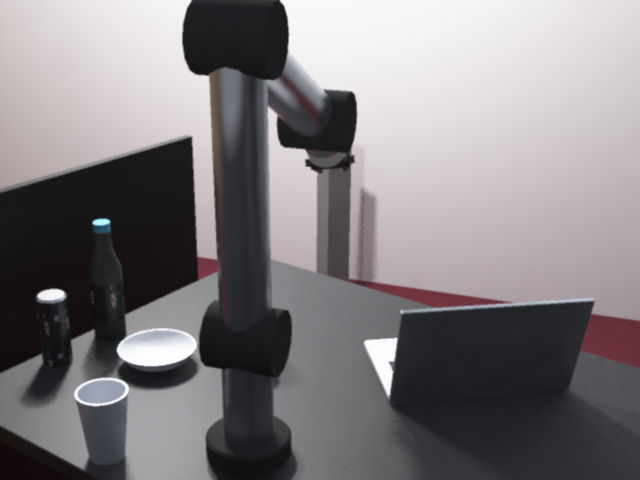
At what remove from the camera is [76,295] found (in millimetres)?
1989

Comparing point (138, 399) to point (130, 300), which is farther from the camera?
point (130, 300)

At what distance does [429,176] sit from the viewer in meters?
3.787

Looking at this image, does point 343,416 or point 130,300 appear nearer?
point 343,416

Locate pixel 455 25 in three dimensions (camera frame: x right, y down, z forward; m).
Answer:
(0.525, -0.832, 3.541)

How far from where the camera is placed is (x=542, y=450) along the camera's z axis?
1.413 metres

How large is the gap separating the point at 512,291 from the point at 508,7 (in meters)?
1.166

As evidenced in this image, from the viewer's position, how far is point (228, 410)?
4.404 ft

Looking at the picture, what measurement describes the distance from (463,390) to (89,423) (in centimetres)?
61.3

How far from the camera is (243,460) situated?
1329 millimetres

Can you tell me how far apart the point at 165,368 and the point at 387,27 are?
235.6 centimetres

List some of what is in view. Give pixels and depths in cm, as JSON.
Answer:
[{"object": "bowl", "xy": [156, 349], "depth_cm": 169.7}, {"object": "can", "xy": [54, 328], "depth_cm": 160.8}]

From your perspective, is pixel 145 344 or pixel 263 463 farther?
pixel 145 344

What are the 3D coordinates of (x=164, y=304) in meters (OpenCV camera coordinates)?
(-0.322, 0.134, 1.891)

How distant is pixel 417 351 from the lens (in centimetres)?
146.5

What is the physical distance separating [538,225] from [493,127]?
442mm

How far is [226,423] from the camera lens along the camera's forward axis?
1.357 m

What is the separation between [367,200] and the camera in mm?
3915
